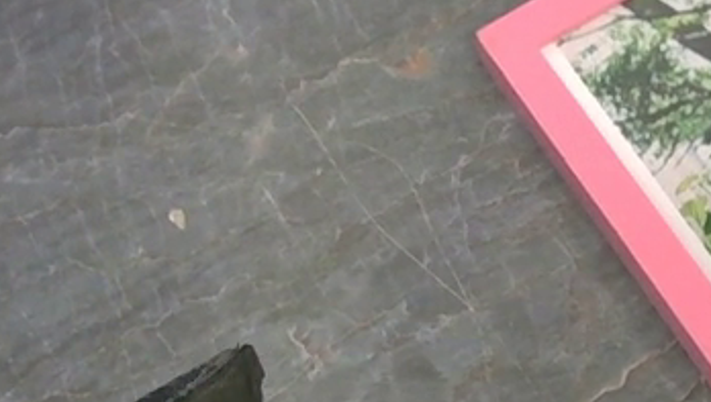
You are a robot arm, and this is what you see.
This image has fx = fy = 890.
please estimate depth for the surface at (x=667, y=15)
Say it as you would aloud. Thirty-nine centimetres.
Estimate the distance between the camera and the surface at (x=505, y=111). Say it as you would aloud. Forty centimetres.
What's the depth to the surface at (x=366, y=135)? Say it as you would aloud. Forty-one centimetres.
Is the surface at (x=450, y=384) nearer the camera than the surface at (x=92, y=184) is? Yes.
